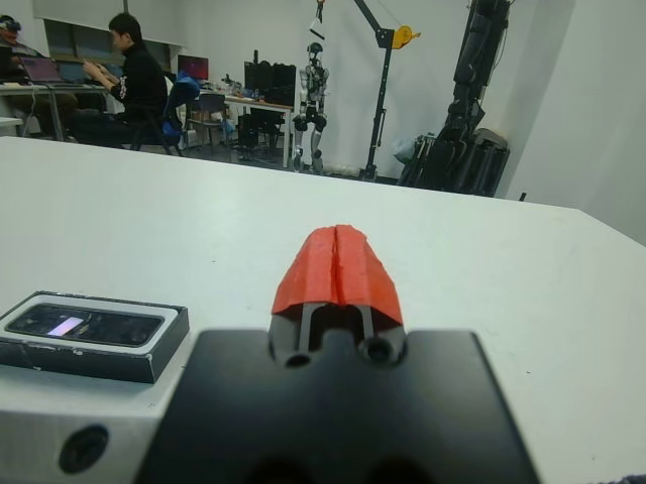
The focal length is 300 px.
In this picture, how far from the camera is the spot at (466, 128) in feet? Answer in JSON.
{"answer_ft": 5.9}
What is the distance between the camera and the spot at (337, 134) in feet? Answer in JSON.
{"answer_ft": 10.1}
Does the spot at (156, 114) or the spot at (305, 162) sit farther from the camera? Answer in JSON.
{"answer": "spot at (305, 162)"}
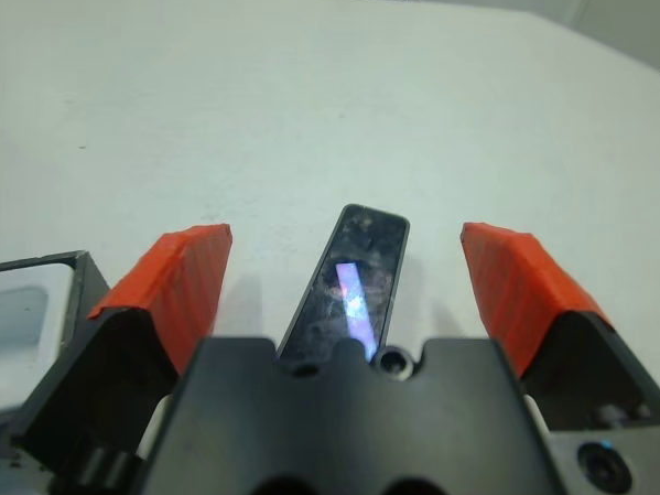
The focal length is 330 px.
In this picture, how far from the camera is the spot at (386, 311) in feet? Answer in JSON.
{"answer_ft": 0.4}
What is the distance between the camera and the spot at (24, 108) in feet? Answer in JSON.
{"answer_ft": 0.6}
Does the spot at (93, 85) or the spot at (334, 297) sit farther from the camera? Answer in JSON.
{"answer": "spot at (93, 85)"}
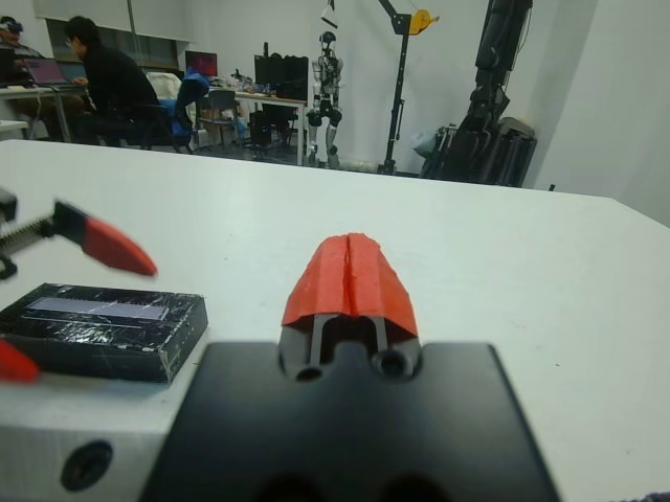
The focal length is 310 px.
In this picture, how far from the camera is the spot at (568, 48) in feet? Answer in JSON.
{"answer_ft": 7.1}
What is the distance between the camera and the spot at (545, 98) in feet? Answer in JSON.
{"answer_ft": 8.1}
Does the spot at (26, 404) or the spot at (160, 268) sit farther from the camera? Answer in JSON.
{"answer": "spot at (160, 268)"}
